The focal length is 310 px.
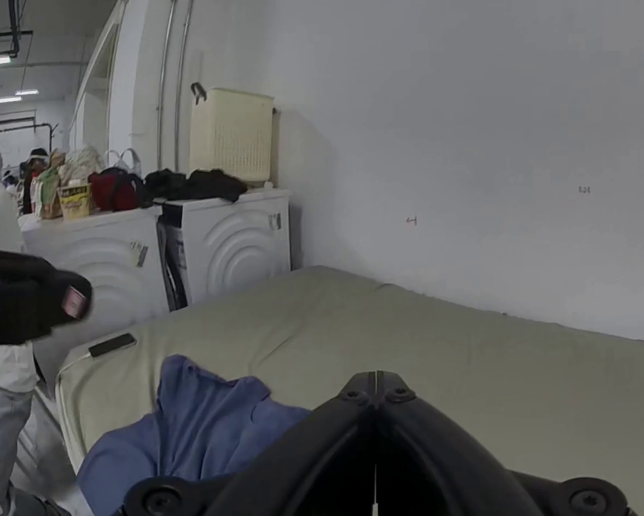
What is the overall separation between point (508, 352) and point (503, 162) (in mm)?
635

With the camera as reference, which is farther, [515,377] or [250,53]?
[250,53]

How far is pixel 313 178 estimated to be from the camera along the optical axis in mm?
1513

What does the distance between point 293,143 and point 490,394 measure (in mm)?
1431

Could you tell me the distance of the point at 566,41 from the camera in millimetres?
632

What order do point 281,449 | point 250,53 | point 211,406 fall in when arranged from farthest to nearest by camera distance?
1. point 250,53
2. point 211,406
3. point 281,449

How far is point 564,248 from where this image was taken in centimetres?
81.7

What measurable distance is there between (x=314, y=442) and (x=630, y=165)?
1139 millimetres

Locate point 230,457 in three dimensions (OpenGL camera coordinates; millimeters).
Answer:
(-169, -337, -455)

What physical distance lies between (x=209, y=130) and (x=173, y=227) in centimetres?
49.6

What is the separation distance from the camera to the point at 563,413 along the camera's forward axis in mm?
459

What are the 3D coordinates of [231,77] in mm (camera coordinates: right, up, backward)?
(-666, 1208, -1857)

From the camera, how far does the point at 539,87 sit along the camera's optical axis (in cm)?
74.9

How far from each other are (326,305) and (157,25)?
197.0 cm

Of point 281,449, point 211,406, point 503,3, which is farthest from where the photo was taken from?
point 503,3

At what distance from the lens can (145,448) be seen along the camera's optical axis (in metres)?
0.444

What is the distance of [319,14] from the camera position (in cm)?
127.4

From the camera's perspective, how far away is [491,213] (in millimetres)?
975

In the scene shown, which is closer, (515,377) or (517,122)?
(515,377)

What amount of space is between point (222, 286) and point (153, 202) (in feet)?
1.453

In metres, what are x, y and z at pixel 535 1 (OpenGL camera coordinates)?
(0.705, 0.910, -0.648)

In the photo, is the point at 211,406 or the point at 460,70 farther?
the point at 460,70

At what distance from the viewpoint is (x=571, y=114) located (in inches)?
27.60
